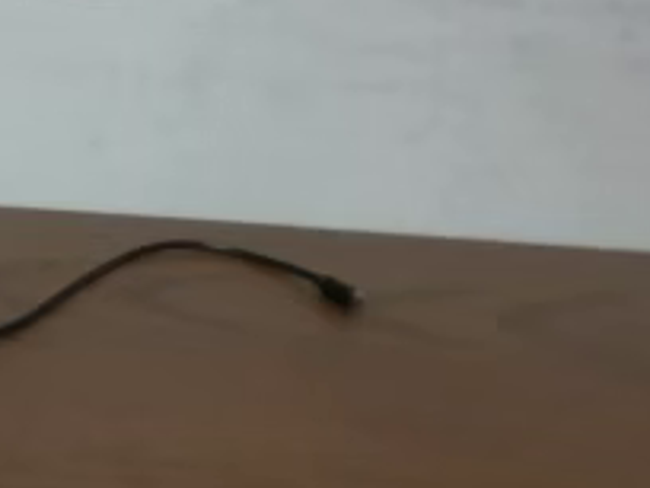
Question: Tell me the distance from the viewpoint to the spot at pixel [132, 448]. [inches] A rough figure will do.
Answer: Depth: 16 in.

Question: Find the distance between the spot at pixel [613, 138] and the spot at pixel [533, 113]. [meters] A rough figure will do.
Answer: That's roughly 0.05 m.

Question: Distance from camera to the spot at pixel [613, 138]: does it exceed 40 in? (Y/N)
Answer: N

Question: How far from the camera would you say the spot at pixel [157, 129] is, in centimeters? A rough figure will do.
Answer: Estimated at 60 cm.

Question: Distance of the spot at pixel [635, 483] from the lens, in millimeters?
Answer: Around 463 mm.

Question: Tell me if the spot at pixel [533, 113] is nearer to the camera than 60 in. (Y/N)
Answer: Y

